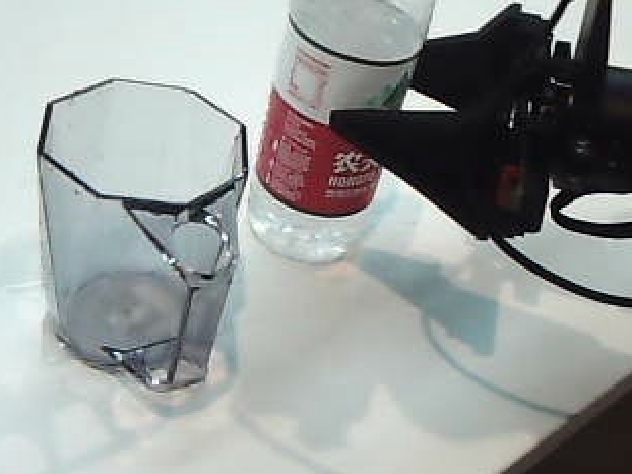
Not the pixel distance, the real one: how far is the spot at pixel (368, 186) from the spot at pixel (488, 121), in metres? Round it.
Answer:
Approx. 0.10m.
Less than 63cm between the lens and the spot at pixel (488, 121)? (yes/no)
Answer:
Yes.
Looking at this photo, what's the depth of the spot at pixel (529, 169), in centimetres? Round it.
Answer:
Approx. 37cm.
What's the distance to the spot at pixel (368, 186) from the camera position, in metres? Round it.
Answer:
Approx. 0.46m.
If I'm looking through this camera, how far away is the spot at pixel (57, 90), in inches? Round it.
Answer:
Approx. 21in.
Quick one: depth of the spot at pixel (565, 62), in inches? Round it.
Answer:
Approx. 15in.
